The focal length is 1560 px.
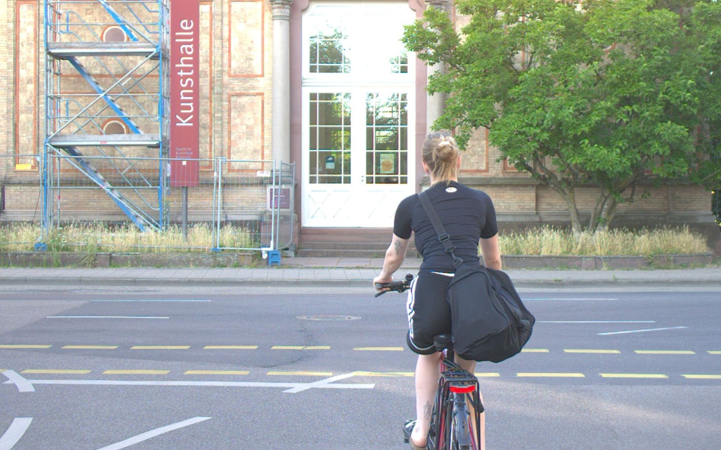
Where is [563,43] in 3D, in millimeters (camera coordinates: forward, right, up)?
(35948, 4676, 4164)

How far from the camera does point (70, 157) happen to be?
119 feet

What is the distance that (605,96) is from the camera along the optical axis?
31141 mm

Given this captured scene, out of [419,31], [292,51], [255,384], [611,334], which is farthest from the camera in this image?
[292,51]

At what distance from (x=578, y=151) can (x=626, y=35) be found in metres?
2.61

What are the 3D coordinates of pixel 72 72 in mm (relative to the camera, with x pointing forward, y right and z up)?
(35843, -6611, 3489)

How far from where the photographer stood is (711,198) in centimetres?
3585

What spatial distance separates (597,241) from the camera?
32234mm

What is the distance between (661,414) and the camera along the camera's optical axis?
36.5ft

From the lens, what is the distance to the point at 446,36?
105 ft

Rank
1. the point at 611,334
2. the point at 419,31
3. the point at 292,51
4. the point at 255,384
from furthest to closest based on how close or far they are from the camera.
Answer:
1. the point at 292,51
2. the point at 419,31
3. the point at 611,334
4. the point at 255,384

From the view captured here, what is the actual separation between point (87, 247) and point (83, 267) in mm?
874

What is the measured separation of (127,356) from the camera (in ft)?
48.5

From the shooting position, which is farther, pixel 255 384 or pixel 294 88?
pixel 294 88

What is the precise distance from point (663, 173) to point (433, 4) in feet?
21.6

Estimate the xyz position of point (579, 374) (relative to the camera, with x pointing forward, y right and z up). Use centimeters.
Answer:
(1341, 188, -128)

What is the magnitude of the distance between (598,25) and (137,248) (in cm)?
1035

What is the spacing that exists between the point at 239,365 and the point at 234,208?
22.1 meters

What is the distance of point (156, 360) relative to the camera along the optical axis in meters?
14.5

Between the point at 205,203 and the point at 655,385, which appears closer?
the point at 655,385

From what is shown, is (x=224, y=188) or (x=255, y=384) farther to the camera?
(x=224, y=188)

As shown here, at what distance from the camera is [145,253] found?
31.8m

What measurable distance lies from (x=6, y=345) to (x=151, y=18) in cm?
2125
